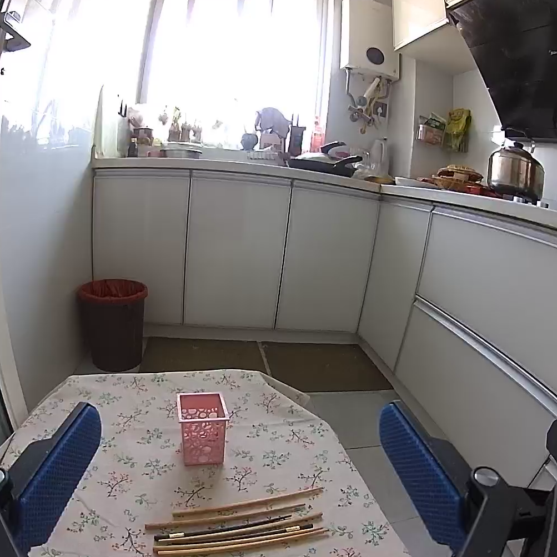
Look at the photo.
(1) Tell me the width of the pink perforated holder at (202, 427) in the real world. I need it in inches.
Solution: 2.8 inches.
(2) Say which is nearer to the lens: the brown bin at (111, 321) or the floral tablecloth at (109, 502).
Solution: The floral tablecloth.
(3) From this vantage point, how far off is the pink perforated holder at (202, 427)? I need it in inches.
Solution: 19.9 inches.
